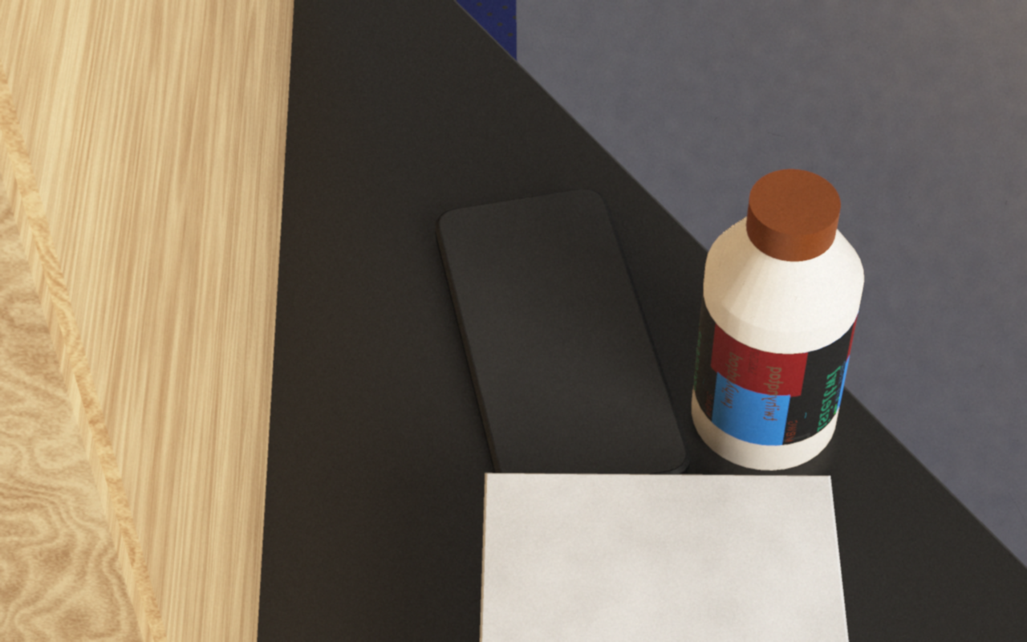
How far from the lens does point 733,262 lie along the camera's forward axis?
0.64 meters

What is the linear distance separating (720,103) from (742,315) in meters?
0.65

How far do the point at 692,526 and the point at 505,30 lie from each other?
1446 millimetres

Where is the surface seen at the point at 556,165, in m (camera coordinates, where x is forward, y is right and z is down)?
(0.801, 0.018, -0.065)

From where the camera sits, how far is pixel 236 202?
0.64 meters

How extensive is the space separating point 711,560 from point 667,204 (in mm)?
798

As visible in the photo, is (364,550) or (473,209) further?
(473,209)

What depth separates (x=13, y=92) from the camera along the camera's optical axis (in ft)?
1.10

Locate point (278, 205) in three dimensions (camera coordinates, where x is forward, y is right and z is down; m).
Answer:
(0.772, -0.095, -0.047)

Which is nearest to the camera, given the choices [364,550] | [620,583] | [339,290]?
[620,583]

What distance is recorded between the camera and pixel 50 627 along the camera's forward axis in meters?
0.46

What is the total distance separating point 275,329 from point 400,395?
0.06 m

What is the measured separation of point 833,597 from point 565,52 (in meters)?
0.87

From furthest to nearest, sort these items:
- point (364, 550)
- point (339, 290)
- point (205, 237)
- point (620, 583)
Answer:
point (339, 290)
point (364, 550)
point (620, 583)
point (205, 237)

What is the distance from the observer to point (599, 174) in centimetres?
79.7

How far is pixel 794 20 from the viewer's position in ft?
3.79

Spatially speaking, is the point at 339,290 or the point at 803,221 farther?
the point at 339,290

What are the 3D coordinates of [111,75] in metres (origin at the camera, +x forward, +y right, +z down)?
(0.428, -0.090, -0.055)

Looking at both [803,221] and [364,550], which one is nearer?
[803,221]

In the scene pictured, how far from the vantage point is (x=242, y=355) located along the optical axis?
64.4cm

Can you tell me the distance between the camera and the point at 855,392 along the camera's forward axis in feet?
4.24

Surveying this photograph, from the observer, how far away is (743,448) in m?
0.69

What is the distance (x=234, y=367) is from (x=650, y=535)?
14.6 centimetres
